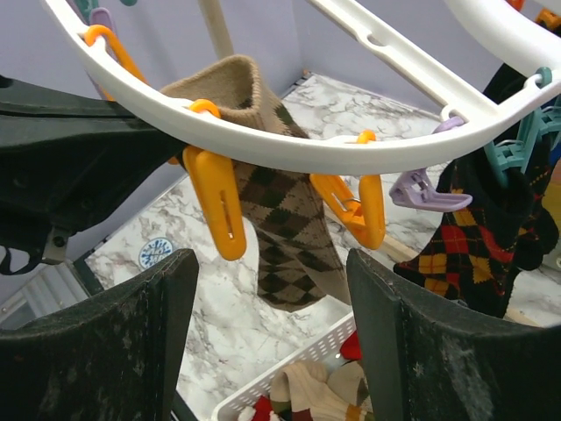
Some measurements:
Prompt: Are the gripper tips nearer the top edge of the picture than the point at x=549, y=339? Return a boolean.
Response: true

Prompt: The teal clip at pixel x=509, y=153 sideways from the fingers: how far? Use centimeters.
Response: right 15.0 centimeters

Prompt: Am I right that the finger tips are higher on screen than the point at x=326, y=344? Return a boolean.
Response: true

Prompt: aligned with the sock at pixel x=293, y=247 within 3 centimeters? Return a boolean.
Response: false

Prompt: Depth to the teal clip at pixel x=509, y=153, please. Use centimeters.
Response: about 21.5 centimeters

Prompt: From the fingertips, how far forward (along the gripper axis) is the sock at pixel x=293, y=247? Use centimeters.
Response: about 4.4 centimeters

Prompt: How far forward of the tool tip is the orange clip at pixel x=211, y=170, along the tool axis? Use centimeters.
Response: about 2.6 centimeters

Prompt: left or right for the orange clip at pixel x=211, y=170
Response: left

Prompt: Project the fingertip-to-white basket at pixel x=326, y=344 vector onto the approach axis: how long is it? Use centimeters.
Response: about 8.1 centimeters

